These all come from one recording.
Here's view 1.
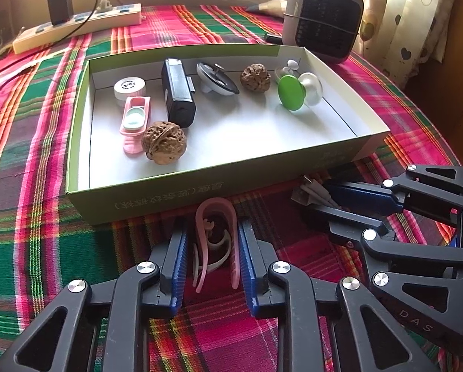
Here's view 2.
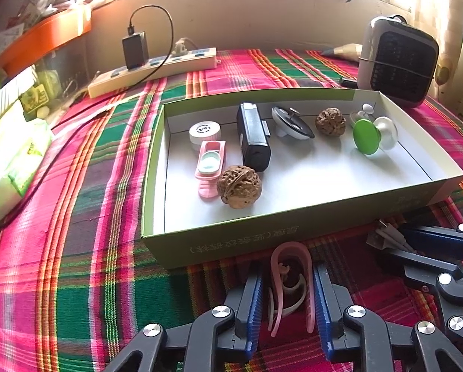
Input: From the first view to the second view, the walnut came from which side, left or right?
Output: left
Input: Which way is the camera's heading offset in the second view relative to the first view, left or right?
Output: left
